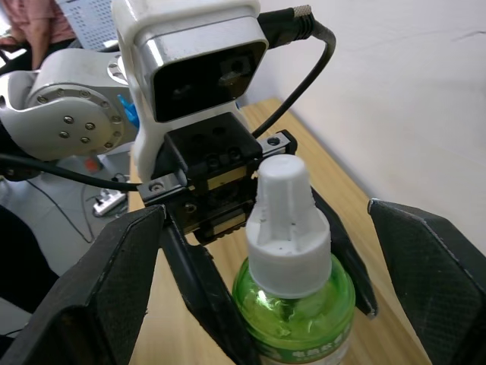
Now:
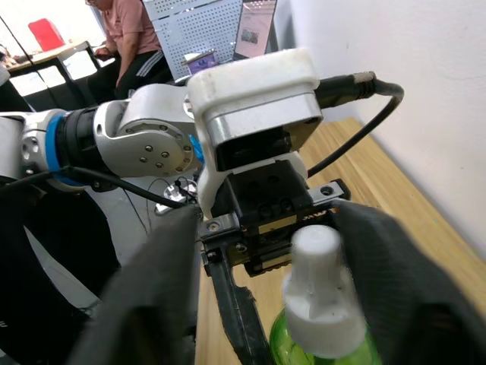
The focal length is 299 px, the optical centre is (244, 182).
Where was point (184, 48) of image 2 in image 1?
[102, 34]
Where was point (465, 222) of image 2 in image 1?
[374, 185]
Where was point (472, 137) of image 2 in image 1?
[370, 104]
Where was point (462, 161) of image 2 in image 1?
[365, 128]
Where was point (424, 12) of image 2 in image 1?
out of view
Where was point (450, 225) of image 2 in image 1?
[363, 189]
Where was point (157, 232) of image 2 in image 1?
on the gripper
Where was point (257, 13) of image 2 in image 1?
out of view
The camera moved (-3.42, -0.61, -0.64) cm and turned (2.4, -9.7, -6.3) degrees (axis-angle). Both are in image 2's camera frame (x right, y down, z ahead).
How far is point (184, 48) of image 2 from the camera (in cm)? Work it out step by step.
In image 1: (102, 34)
Lens distortion: small
With the camera's turn undone = (102, 34) rotated by (-2.4, 9.7, 6.3) degrees = (177, 46)
Shift in x = 177 - 184 = -7 px, too small to triangulate
Depth ~ 128.4 cm
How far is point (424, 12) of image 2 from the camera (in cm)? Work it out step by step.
In image 1: out of view, so can't triangulate
Depth ~ 29.1 cm
